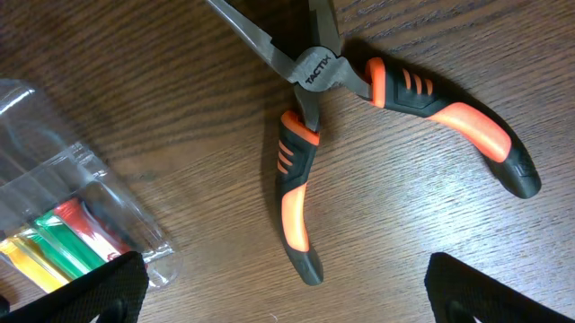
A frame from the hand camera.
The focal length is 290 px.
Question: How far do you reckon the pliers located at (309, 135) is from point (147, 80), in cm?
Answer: ~7.2cm

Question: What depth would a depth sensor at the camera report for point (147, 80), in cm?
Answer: ~12.3cm

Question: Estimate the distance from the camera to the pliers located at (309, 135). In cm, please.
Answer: ~11.3cm

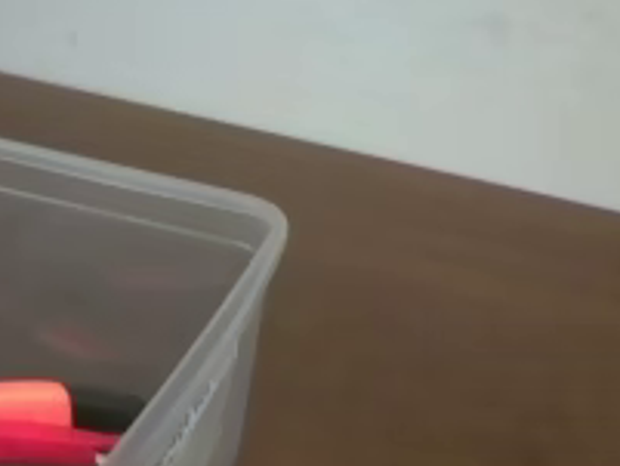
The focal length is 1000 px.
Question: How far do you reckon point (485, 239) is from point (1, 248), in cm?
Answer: ~27.3cm

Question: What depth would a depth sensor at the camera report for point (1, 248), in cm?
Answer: ~36.9cm

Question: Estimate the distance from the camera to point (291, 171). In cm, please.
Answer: ~60.4cm

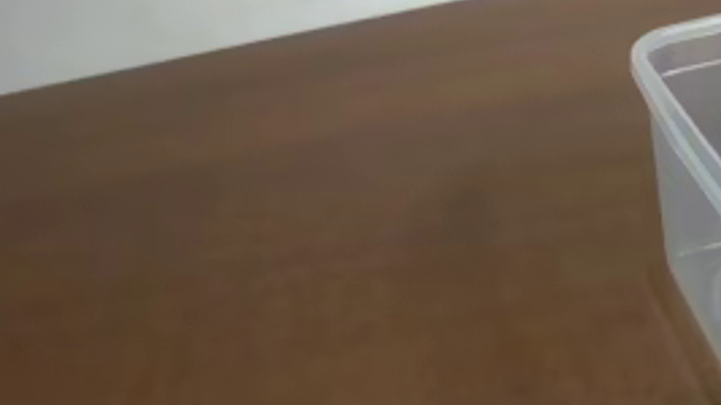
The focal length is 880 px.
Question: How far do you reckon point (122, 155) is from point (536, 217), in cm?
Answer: ~25.7cm

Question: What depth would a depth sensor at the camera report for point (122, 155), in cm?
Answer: ~52.3cm

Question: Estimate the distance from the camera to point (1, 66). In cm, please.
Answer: ~61.8cm

